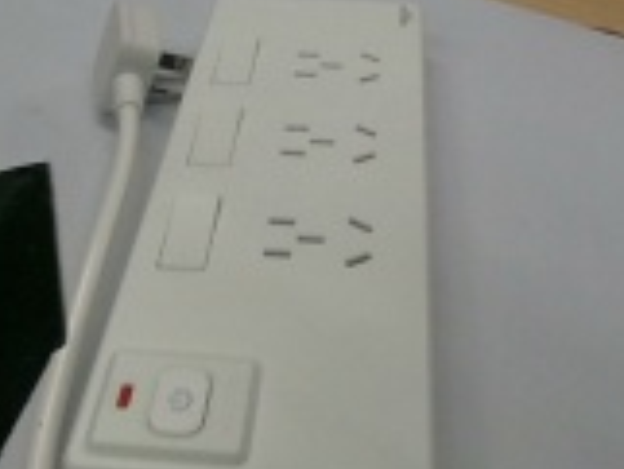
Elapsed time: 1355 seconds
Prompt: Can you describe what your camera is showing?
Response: A white power strip lies on a pale surface, with its white cord and plug resting along its left side.

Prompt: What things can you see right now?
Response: I can see a white power strip, its cord and plug, a pale surface, a dark object at the left edge and a bit of tan surface in the top right corner.

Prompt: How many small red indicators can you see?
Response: Just one.

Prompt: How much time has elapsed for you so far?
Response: So far, 1355 seconds have elapsed.

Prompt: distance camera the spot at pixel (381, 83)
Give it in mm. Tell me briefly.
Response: Close to 299 mm.

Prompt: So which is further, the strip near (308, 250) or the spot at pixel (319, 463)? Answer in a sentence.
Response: That's the strip near (308, 250).

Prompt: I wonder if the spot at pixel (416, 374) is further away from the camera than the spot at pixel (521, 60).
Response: No

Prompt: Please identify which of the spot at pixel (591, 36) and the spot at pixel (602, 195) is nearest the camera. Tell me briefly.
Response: Should be the spot at pixel (602, 195).

